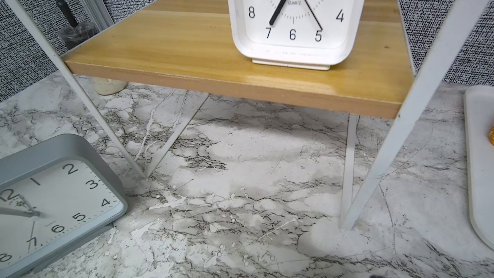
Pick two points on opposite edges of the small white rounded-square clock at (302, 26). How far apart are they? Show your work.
Real size ≈ 8.5 cm
Opposite edges: (231, 26), (357, 26)
Size in pixels = 357 - 231 = 126 px
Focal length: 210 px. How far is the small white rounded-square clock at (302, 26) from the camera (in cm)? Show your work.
Distance from the camera = focal length × real size / size in pixels = 210 × 8.5 / 126 = 14.2 cm
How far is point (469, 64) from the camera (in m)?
0.41
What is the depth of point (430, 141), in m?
0.33
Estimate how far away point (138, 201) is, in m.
0.30
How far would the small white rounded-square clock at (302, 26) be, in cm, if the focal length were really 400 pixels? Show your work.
Distance from the camera = focal length × real size / size in pixels = 400 × 8.5 / 126 = 27.0 cm
